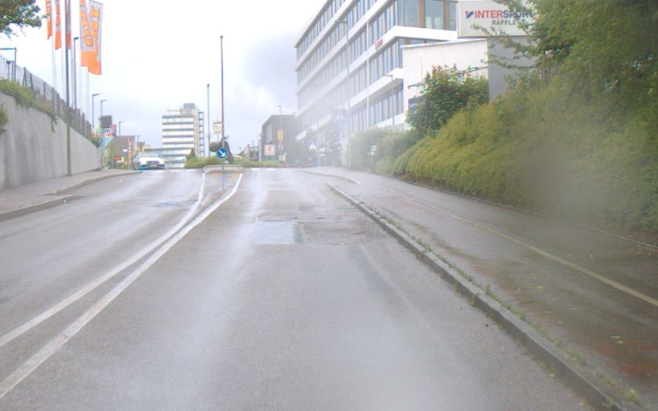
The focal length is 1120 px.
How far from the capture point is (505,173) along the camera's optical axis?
24.5 metres

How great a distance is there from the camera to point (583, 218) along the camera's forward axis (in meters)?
17.5

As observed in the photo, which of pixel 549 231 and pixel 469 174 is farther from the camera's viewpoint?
pixel 469 174

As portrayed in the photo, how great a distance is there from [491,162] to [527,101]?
3798 millimetres

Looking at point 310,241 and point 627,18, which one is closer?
point 627,18

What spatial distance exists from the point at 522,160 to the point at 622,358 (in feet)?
52.4

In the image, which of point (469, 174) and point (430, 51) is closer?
point (469, 174)

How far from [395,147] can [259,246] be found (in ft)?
112

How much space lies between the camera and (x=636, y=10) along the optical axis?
1563cm

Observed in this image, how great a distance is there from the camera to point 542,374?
751 centimetres

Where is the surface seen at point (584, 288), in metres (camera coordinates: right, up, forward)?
(2.36, -0.73, 10.47)

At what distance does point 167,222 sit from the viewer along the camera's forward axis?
21774 millimetres

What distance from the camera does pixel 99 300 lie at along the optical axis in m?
11.4

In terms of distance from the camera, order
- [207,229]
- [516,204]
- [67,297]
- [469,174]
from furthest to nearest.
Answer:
1. [469,174]
2. [516,204]
3. [207,229]
4. [67,297]

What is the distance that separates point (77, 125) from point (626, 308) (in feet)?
173

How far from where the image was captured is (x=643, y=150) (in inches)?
690

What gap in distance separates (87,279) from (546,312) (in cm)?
614

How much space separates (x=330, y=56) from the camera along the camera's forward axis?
63980mm

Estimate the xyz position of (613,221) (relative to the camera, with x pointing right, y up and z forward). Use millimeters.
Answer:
(4088, -218, 16265)

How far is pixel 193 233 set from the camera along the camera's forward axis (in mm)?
19172

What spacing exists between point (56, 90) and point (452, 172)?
2842cm

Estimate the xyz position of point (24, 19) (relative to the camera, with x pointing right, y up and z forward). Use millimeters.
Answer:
(-11442, 6662, 41920)

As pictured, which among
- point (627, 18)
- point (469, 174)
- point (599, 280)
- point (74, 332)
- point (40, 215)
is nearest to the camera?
point (74, 332)
